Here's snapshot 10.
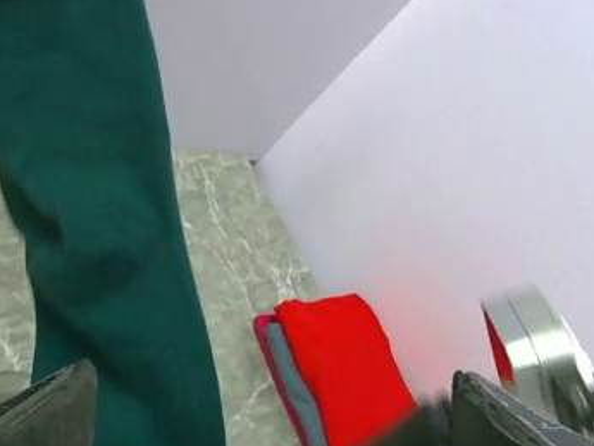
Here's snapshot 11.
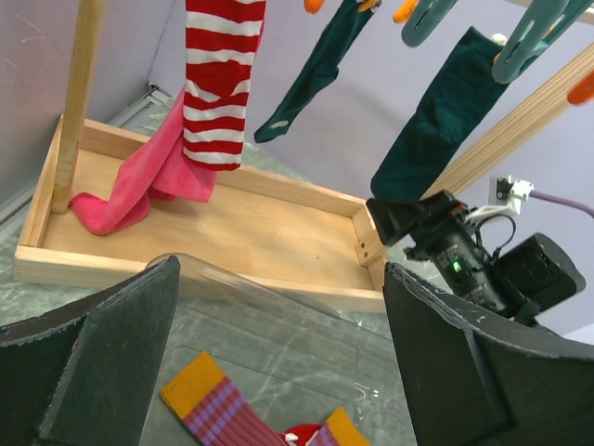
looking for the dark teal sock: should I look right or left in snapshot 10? left
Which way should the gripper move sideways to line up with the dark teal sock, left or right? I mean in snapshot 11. right
